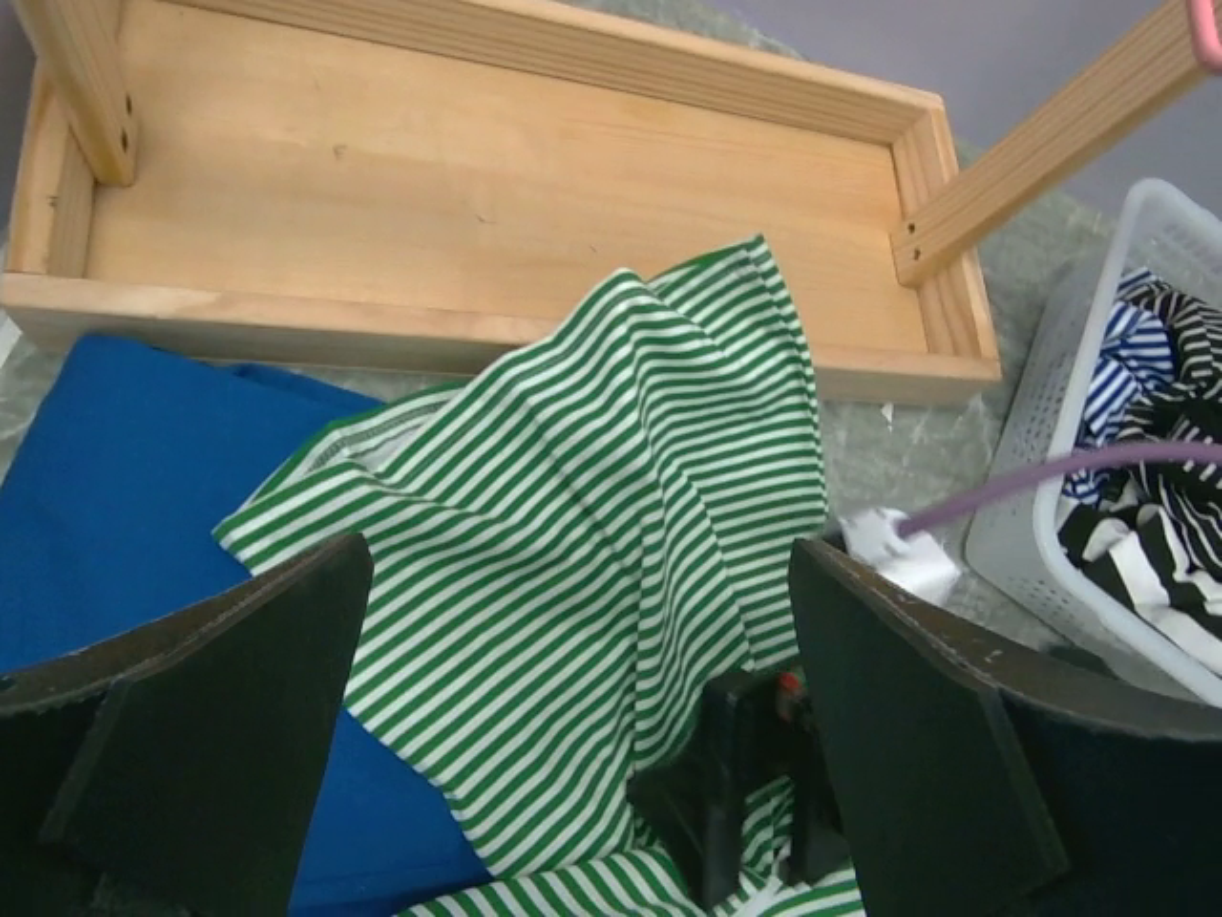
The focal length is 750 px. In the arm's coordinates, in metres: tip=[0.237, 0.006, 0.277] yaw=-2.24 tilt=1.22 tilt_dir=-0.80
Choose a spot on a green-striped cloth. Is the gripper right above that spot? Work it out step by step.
Green-striped cloth: pixel (583, 516)
Going straight down, the gripper lands at: (429, 638)
Error right in the image: about 0.073 m
Error up in the image: about 0.066 m
Image right, in the arm's axes = (cos(yaw), sin(yaw)) = (cos(-2.24), sin(-2.24)) = (-0.620, -0.784)
Image up, in the arm's axes = (-sin(yaw), cos(yaw)) = (0.784, -0.620)
Move = error right * image right + error up * image up = 0.073 * (-0.620, -0.784) + 0.066 * (0.784, -0.620) = (0.006, -0.098) m
Goal = tip + move = (0.237, 0.006) + (0.006, -0.098) = (0.243, -0.092) m
Length of the move = sqrt(0.006^2 + (-0.098)^2) = 0.098 m
Lined up (within 0.02 m)? 0.098 >= 0.02, so no
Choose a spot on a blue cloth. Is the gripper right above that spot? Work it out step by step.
Blue cloth: pixel (146, 444)
Going straight down, the gripper lands at: (429, 638)
Error right in the image: about -0.134 m
Error up in the image: about 0.080 m
Image right, in the arm's axes = (cos(yaw), sin(yaw)) = (cos(-2.24), sin(-2.24)) = (-0.620, -0.784)
Image up, in the arm's axes = (-sin(yaw), cos(yaw)) = (0.784, -0.620)
Move = error right * image right + error up * image up = -0.134 * (-0.620, -0.784) + 0.080 * (0.784, -0.620) = (0.146, 0.055) m
Goal = tip + move = (0.237, 0.006) + (0.146, 0.055) = (0.383, 0.061) m
Length of the move = sqrt(0.146^2 + 0.055^2) = 0.156 m
Lined up (within 0.02 m)? 0.156 >= 0.02, so no
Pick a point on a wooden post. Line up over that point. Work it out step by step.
Wooden post: pixel (1152, 67)
Going straight down, the gripper lands at: (429, 638)
Error right in the image: about 0.321 m
Error up in the image: about 0.289 m
Image right, in the arm's axes = (cos(yaw), sin(yaw)) = (cos(-2.24), sin(-2.24)) = (-0.620, -0.784)
Image up, in the arm's axes = (-sin(yaw), cos(yaw)) = (0.784, -0.620)
Move = error right * image right + error up * image up = 0.321 * (-0.620, -0.784) + 0.289 * (0.784, -0.620) = (0.028, -0.431) m
Goal = tip + move = (0.237, 0.006) + (0.028, -0.431) = (0.265, -0.425) m
Length of the move = sqrt(0.028^2 + (-0.431)^2) = 0.432 m
Lined up before moving (within 0.02 m)? 0.432 >= 0.02, so no
